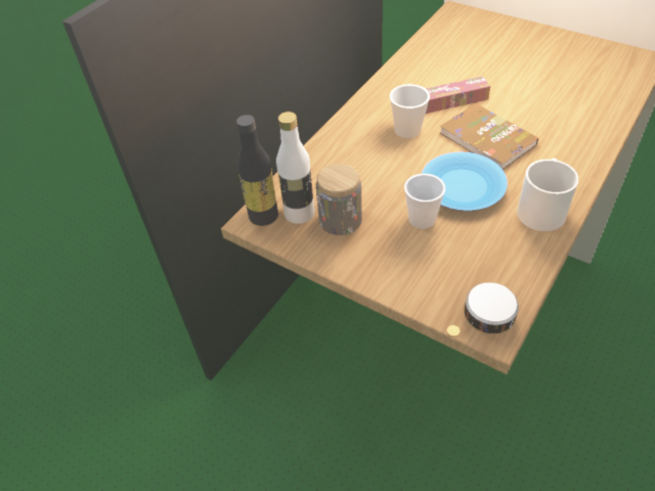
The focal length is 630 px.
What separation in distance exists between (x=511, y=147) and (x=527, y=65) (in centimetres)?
33.9

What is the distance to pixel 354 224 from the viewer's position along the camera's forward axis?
117.2 cm

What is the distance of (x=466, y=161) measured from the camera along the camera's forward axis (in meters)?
1.29

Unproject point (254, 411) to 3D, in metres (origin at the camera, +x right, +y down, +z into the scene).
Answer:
(-0.212, 0.483, 1.817)

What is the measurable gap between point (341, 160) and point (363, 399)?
804 millimetres

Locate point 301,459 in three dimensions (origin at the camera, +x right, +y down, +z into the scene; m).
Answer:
(-0.072, 0.587, 1.715)

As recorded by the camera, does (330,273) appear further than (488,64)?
No

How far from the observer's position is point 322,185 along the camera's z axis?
111.3 centimetres

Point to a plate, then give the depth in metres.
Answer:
[468,180], 1.262 metres

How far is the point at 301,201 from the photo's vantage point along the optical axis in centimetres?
117.1

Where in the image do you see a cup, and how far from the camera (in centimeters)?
(405, 116), 131.1 centimeters

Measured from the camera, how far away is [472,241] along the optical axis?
1159 mm

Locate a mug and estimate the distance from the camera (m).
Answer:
[543, 204], 1.118 m

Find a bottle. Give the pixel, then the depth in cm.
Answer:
(256, 175), 111.8 cm

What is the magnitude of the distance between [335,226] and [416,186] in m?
0.17

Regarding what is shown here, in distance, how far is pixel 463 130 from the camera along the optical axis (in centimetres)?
134.3

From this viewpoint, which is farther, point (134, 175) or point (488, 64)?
point (488, 64)

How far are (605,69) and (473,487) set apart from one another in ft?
3.62

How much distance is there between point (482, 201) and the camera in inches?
47.77

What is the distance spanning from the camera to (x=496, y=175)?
1.25 m

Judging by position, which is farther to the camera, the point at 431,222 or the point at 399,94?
the point at 399,94
